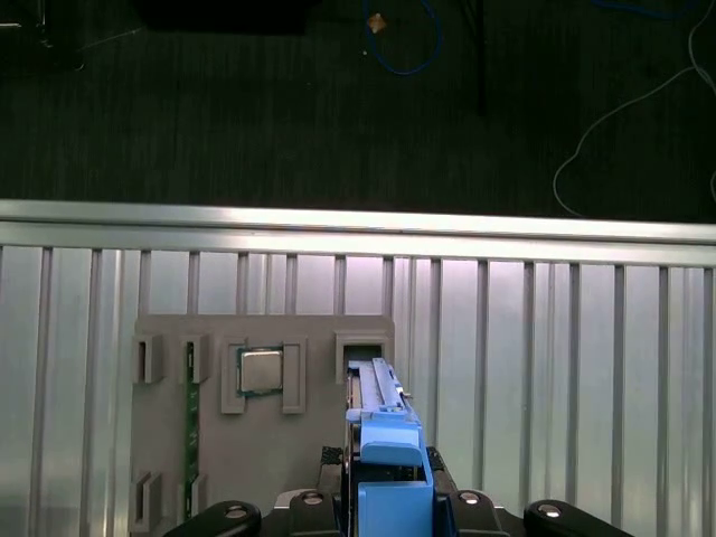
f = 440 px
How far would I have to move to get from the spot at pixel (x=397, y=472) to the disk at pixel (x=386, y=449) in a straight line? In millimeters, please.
8 millimeters
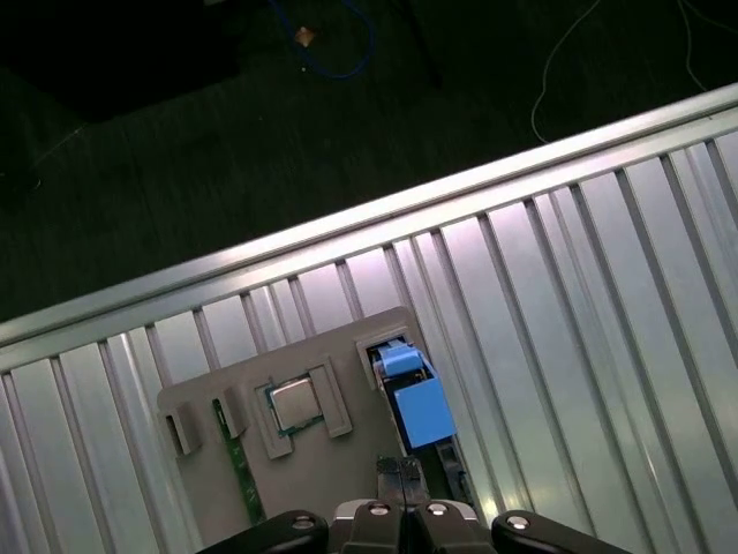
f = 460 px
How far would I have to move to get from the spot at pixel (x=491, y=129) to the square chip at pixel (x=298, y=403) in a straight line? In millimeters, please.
1052 millimeters
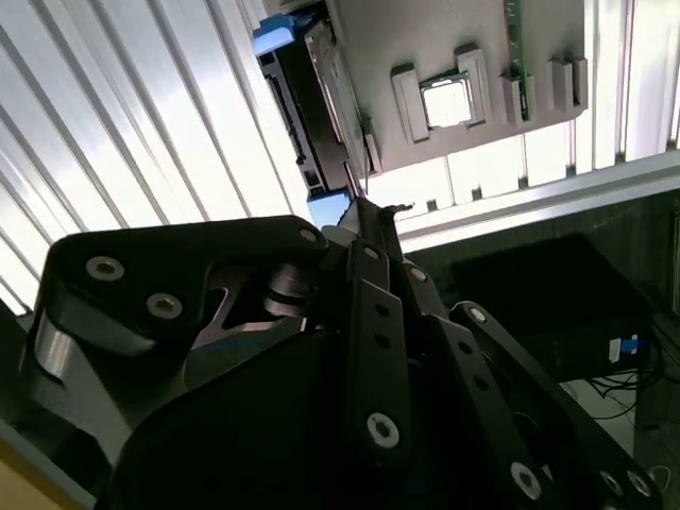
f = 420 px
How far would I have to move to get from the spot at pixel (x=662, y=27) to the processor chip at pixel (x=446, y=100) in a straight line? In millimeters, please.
155 millimeters
